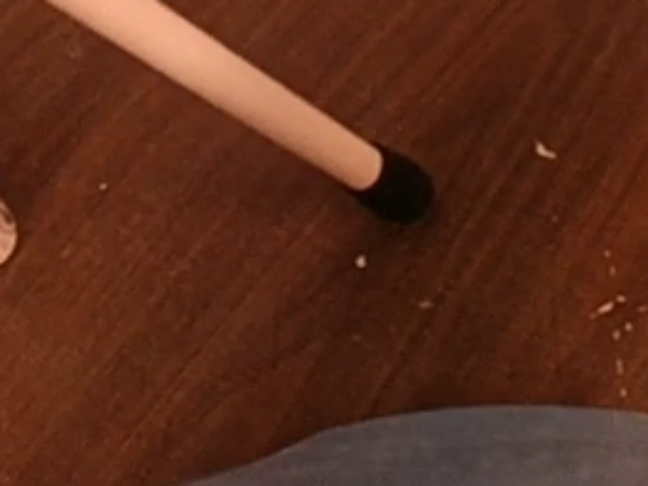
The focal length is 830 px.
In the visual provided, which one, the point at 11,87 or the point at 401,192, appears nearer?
the point at 401,192

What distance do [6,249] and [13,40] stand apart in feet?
0.42

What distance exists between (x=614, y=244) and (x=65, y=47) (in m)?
0.24

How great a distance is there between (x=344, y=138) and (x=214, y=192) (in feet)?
0.24

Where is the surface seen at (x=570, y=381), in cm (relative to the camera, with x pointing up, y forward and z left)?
(-3.9, 22.0, -6.7)

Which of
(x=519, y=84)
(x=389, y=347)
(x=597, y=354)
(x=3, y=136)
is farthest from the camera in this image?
(x=3, y=136)

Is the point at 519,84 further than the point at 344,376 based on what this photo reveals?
Yes

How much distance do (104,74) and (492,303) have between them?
18.5 cm

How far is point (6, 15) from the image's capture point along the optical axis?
36.5cm

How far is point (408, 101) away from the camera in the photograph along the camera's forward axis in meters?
0.28

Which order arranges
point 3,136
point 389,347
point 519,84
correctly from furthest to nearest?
point 3,136, point 519,84, point 389,347

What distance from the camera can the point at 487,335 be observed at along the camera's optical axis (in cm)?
23.3

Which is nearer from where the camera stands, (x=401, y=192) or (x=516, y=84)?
(x=401, y=192)

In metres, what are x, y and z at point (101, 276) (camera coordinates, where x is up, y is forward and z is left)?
(-0.012, 0.283, 0.078)

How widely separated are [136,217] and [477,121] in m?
0.12

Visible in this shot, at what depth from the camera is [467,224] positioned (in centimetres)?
25.0

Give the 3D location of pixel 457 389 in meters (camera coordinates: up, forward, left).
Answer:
(-0.041, 0.229, -0.037)

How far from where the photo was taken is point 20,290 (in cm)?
29.1

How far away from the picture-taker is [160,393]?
25.7cm

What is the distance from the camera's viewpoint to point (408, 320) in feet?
0.80

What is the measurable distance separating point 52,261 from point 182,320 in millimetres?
62

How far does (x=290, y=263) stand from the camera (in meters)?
0.26

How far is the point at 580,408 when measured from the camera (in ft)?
0.71
